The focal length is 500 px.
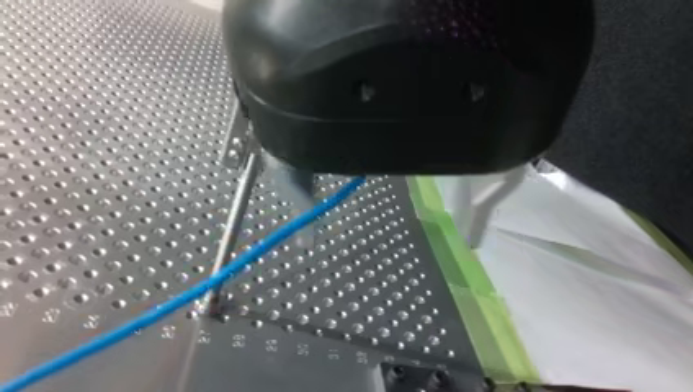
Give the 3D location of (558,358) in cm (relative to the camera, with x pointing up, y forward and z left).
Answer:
(-11.8, 40.0, -16.5)

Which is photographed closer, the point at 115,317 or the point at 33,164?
the point at 115,317

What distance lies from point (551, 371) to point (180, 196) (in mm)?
318

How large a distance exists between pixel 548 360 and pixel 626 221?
46.7 centimetres

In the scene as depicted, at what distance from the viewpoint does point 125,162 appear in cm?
39.6

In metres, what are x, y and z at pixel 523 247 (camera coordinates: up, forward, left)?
(-0.039, 0.539, -0.186)

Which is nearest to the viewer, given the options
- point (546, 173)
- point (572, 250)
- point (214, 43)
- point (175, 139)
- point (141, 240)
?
point (141, 240)

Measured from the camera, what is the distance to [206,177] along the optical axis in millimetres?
421

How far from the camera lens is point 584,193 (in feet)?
2.677

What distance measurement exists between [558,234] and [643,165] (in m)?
0.278

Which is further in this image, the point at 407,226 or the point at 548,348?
the point at 407,226

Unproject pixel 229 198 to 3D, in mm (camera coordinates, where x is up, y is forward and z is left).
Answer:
(11, 408, 101)

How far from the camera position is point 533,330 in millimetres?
419

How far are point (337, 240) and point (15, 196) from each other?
22.9 cm

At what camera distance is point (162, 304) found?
297mm

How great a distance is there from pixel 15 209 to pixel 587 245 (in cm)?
58.4

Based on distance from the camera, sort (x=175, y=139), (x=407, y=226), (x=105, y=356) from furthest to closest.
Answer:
1. (x=407, y=226)
2. (x=175, y=139)
3. (x=105, y=356)

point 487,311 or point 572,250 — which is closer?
point 487,311

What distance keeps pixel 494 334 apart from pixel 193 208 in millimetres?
255

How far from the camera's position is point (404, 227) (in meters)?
0.473

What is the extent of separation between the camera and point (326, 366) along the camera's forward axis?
1.002 feet

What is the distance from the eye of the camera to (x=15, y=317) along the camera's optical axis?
0.256 metres

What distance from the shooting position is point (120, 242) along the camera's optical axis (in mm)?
326
